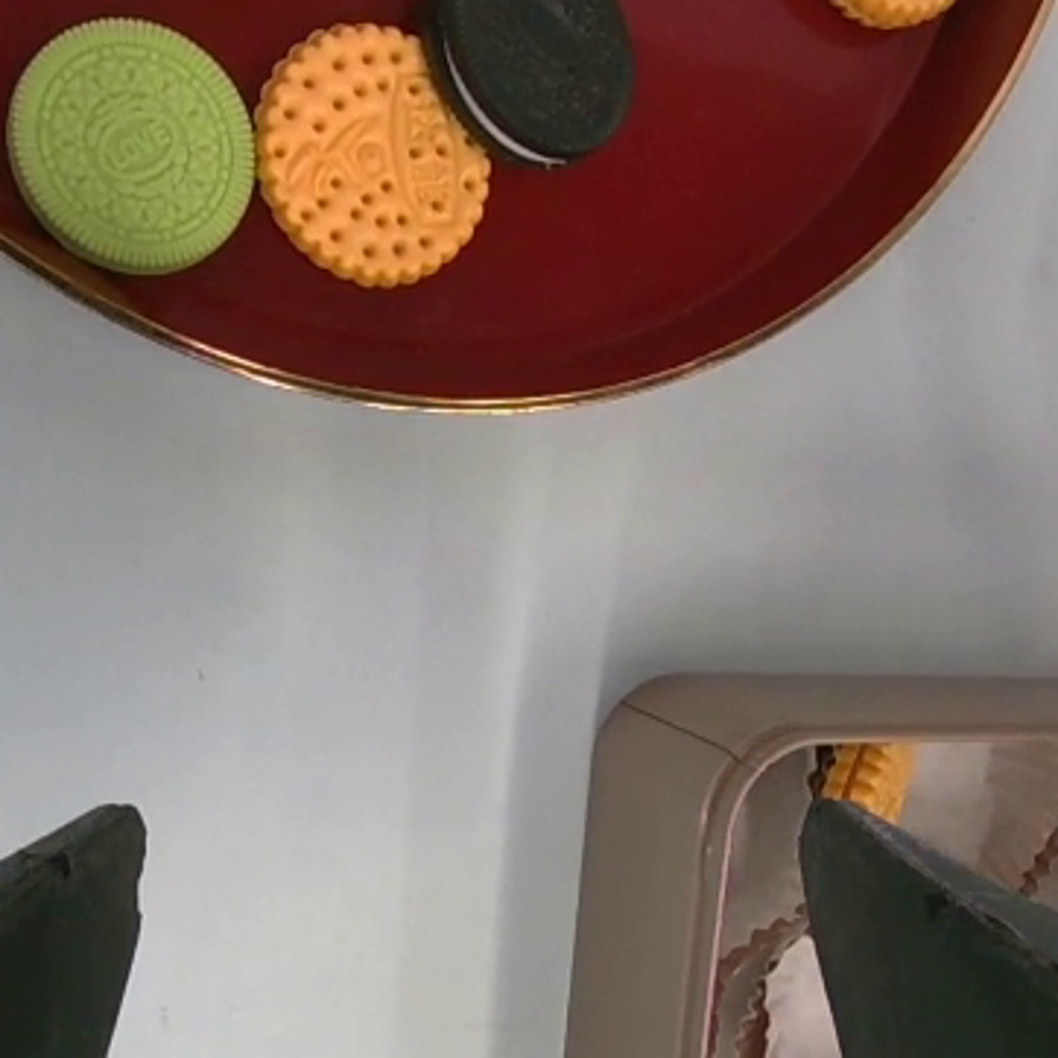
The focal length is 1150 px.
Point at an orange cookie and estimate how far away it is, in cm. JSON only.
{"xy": [372, 173], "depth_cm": 22.3}
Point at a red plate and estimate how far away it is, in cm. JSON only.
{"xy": [787, 135], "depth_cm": 26.0}
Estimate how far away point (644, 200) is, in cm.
25.1
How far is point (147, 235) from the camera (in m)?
0.21
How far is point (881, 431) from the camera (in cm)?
29.0
